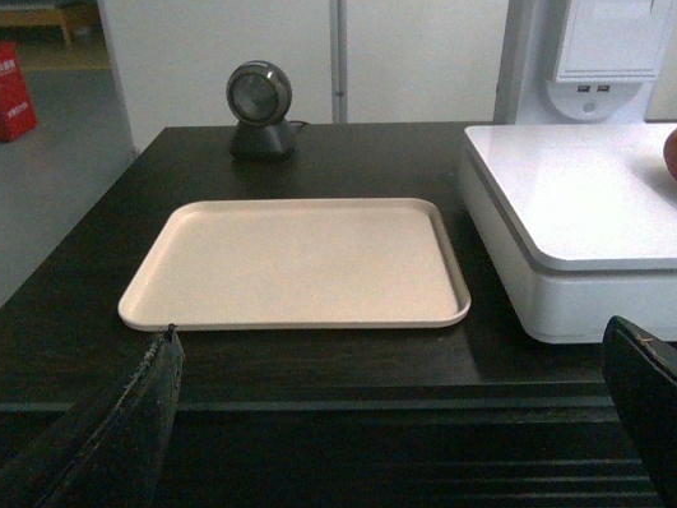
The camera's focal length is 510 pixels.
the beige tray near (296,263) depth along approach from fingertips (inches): 13.5
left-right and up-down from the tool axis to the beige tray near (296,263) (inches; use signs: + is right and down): (-2.1, 8.3)
